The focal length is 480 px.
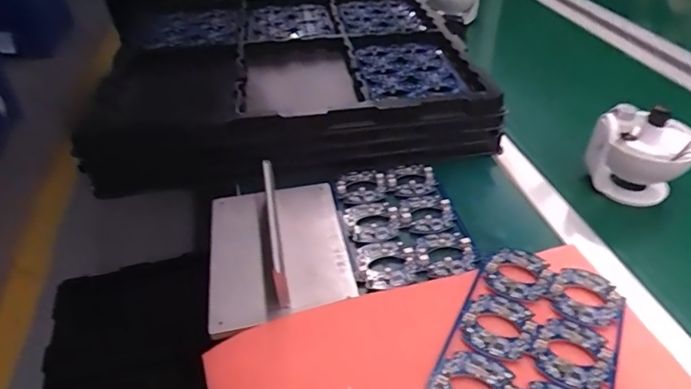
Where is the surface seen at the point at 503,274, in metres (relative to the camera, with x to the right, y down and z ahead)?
(0.158, 0.080, 0.463)

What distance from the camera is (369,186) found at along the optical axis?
60.6 centimetres

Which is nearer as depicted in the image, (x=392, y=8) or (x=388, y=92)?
(x=388, y=92)

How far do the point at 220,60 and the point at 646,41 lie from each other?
1346 millimetres

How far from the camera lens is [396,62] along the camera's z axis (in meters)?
0.75

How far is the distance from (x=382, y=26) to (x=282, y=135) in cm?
39.7

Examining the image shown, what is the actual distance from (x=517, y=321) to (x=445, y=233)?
13.9 centimetres

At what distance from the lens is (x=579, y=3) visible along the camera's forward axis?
1550 mm

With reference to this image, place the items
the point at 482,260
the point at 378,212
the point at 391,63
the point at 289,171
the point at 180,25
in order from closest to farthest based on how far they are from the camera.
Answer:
the point at 482,260, the point at 378,212, the point at 289,171, the point at 391,63, the point at 180,25

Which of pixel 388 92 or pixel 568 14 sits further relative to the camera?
pixel 568 14

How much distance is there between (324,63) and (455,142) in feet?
0.88

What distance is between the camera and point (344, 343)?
41.6cm

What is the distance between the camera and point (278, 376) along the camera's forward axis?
0.41 metres

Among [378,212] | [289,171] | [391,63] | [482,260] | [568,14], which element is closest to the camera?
[482,260]

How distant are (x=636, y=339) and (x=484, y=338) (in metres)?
0.14

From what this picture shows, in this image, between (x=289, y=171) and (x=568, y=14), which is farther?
(x=568, y=14)

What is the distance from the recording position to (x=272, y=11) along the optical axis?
0.93m

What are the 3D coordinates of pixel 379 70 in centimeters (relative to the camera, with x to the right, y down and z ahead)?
(5.3, -18.9, 73.5)

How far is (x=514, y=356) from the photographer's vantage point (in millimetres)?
394

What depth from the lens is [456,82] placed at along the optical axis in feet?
2.27

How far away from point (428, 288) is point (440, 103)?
25.8cm

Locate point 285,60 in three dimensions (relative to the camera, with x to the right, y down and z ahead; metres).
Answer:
(-0.093, -0.210, 0.778)

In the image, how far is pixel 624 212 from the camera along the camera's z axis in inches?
23.22
